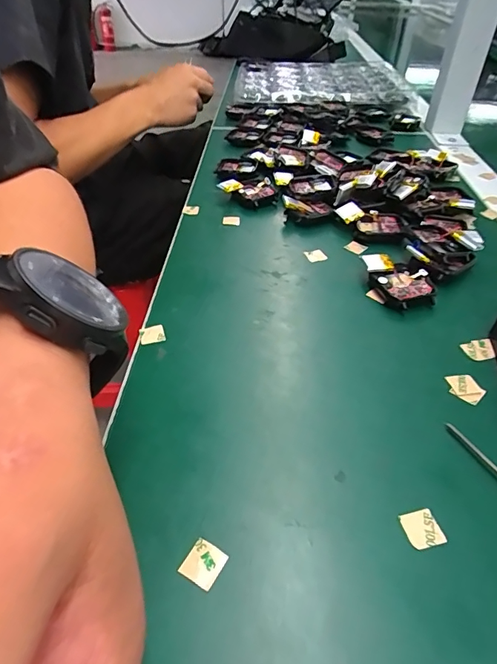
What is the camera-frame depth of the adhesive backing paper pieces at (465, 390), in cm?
25.1
